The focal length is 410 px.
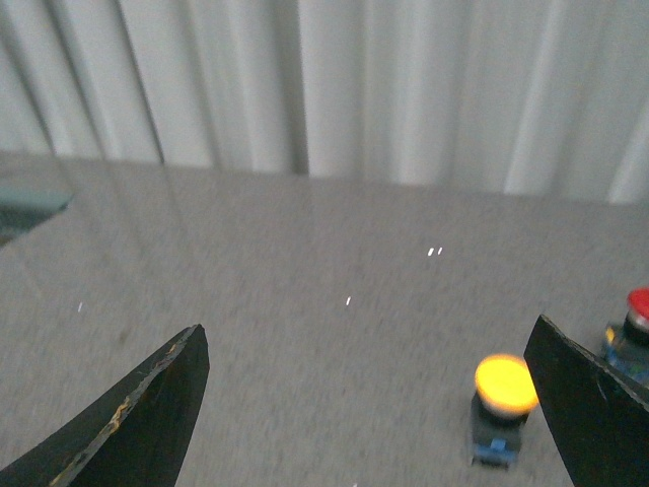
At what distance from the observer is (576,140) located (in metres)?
0.53

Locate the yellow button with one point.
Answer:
(506,384)

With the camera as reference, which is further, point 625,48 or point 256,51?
point 256,51

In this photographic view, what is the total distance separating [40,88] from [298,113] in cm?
47.3

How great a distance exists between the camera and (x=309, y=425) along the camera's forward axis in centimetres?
30.4

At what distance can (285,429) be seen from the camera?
30.3 cm

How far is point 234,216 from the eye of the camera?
574mm

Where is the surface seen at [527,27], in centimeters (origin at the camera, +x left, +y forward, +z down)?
(-24.7, 48.5, -26.8)

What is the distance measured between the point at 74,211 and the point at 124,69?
239 mm

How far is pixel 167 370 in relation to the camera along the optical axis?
79 millimetres

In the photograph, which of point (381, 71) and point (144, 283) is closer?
point (144, 283)

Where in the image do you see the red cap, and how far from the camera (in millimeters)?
(639, 305), 275 millimeters

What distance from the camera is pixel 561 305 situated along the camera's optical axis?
390 millimetres

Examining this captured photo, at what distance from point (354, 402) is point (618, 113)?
494 mm

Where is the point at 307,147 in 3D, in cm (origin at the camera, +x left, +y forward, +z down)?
(2.6, 63.4, -15.9)

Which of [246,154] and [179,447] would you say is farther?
[246,154]

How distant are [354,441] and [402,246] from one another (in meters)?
0.25

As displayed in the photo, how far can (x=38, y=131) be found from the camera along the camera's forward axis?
75.7cm

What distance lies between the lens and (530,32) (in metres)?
0.49
